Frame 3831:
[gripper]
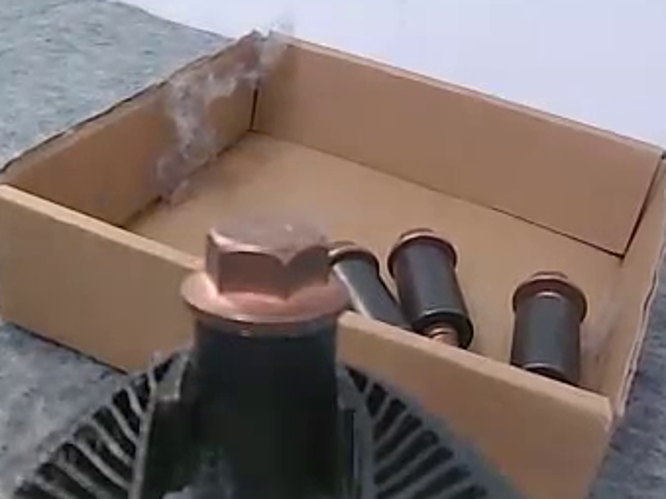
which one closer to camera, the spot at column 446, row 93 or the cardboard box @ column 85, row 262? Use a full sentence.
Between the spot at column 446, row 93 and the cardboard box @ column 85, row 262, the lens is nearest to the cardboard box @ column 85, row 262.
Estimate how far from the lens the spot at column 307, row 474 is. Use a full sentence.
In camera coordinates, the spot at column 307, row 474 has a depth of 0.116m.
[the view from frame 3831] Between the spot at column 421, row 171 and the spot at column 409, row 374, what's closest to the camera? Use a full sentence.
Of the spot at column 421, row 171 and the spot at column 409, row 374, the lower depth value goes to the spot at column 409, row 374.
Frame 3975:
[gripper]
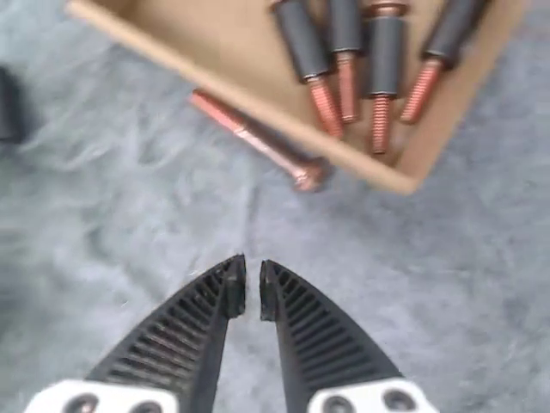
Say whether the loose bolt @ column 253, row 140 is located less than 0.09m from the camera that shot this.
no
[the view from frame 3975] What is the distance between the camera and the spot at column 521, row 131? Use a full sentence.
Relative to the camera, the spot at column 521, row 131 sits at a depth of 0.205m.
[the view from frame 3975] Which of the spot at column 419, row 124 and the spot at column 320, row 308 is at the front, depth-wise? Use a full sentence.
When the spot at column 419, row 124 and the spot at column 320, row 308 are compared by distance to the camera, the closer is the spot at column 320, row 308.
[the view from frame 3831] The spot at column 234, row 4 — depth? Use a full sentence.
Looking through the camera, the spot at column 234, row 4 is about 0.468m away.
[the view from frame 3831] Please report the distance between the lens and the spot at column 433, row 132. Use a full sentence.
Measured from the camera, the spot at column 433, row 132 is 0.345m away.
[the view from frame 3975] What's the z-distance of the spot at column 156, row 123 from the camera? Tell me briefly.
The depth of the spot at column 156, row 123 is 0.197m.
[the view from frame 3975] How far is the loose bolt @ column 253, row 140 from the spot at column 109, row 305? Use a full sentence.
The straight-line distance between the loose bolt @ column 253, row 140 and the spot at column 109, row 305 is 0.114m.
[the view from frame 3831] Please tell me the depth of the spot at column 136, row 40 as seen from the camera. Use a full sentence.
Along the camera's viewing axis, the spot at column 136, row 40 is 0.449m out.
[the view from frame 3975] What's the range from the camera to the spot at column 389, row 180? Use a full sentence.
The spot at column 389, row 180 lies at roughly 0.164m from the camera.
